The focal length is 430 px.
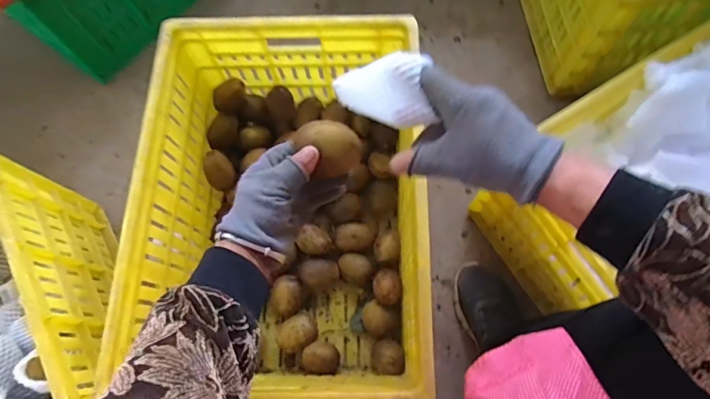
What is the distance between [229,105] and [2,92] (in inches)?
21.36

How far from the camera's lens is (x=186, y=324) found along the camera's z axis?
315 mm

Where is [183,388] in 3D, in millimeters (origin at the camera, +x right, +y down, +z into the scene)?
(-113, 125, 287)

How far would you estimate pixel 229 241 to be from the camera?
0.372 meters

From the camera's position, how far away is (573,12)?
702 mm

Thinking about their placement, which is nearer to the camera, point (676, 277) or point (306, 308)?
point (676, 277)

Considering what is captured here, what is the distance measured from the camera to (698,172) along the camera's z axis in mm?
517

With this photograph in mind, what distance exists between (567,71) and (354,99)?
1.796ft

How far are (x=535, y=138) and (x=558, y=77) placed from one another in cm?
57.2

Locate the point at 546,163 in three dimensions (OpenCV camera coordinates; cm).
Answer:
(13.5, -2.6, 29.8)

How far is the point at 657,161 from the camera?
52.4 cm

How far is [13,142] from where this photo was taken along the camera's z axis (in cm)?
82.8

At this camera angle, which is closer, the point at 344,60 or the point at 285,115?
the point at 344,60

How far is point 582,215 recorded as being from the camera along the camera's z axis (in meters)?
0.290

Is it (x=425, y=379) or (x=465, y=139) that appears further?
(x=425, y=379)

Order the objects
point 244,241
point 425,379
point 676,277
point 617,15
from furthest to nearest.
point 617,15
point 425,379
point 244,241
point 676,277

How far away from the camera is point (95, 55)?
819mm

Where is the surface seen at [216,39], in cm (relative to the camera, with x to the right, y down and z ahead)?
(-19.7, -22.9, 61.9)

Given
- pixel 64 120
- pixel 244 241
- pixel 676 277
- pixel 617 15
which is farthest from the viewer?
pixel 64 120

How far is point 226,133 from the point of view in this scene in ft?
2.317

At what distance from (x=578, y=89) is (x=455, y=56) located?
24.3 cm

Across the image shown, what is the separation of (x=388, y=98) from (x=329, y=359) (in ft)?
1.412

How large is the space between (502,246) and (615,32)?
1.259 feet
